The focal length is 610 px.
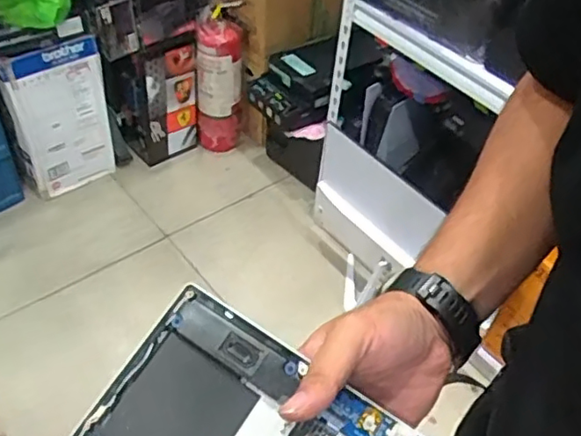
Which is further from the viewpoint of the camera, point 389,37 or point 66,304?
point 66,304

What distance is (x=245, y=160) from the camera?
2050mm

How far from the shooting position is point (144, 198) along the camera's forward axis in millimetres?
1862

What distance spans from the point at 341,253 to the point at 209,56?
27.24 inches

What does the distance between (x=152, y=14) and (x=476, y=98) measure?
2.925 feet

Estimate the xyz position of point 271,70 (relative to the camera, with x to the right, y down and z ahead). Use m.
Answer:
(-0.058, -0.432, 1.813)

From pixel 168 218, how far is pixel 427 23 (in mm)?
939

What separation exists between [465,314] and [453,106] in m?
1.216

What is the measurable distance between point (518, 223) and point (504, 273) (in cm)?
3.4

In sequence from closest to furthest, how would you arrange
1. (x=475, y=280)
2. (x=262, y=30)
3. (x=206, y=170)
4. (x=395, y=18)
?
1. (x=475, y=280)
2. (x=395, y=18)
3. (x=262, y=30)
4. (x=206, y=170)

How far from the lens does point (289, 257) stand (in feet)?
5.983

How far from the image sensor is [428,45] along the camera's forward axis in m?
1.249

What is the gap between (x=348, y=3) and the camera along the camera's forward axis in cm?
132.9

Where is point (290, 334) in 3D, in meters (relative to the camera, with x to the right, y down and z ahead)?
(-0.001, 0.340, 1.780)

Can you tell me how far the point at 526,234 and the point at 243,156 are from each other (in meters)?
1.704

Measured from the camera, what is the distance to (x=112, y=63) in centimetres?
169.3

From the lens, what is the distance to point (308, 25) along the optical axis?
187.0 centimetres

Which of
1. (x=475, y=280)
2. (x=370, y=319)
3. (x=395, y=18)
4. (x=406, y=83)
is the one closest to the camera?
(x=370, y=319)

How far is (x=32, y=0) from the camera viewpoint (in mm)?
1432

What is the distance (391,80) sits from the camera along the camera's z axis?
1574 millimetres

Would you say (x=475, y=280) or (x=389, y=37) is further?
(x=389, y=37)

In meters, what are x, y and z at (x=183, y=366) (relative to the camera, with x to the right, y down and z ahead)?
(-0.064, 0.089, 0.367)
